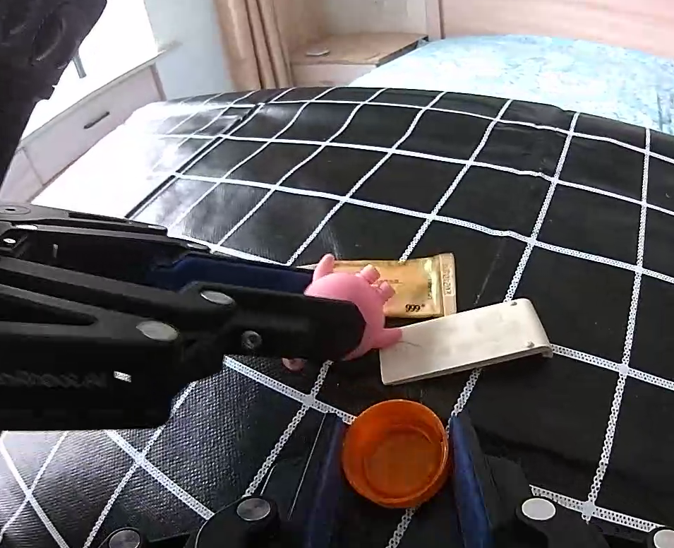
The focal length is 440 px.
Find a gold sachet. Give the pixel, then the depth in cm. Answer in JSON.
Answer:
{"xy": [416, 287], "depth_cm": 16.4}

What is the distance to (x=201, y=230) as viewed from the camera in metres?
0.24

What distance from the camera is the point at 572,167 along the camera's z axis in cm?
20.4

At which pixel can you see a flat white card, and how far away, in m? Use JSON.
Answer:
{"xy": [466, 341], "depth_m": 0.137}

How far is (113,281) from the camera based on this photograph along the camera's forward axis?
0.291 ft

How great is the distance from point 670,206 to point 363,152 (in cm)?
17.5

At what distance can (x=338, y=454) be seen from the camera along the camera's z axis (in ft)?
0.33

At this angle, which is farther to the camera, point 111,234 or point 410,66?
point 410,66

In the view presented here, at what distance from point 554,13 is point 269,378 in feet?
5.86

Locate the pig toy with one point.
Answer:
(334, 292)

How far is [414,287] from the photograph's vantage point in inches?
6.49

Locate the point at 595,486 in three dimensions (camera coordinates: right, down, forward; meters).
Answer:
(0.073, 0.060, 0.097)

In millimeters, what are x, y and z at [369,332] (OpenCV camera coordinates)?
(10, 19, 139)

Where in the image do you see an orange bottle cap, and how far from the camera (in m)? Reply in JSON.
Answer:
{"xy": [395, 454], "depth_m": 0.110}

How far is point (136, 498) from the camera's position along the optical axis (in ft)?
0.43

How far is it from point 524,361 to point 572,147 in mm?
150

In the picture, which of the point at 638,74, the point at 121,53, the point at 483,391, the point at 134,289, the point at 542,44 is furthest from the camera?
the point at 121,53

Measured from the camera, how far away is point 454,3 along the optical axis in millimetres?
1535

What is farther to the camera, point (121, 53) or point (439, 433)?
point (121, 53)

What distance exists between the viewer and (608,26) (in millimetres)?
1212

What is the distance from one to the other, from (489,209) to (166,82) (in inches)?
64.46
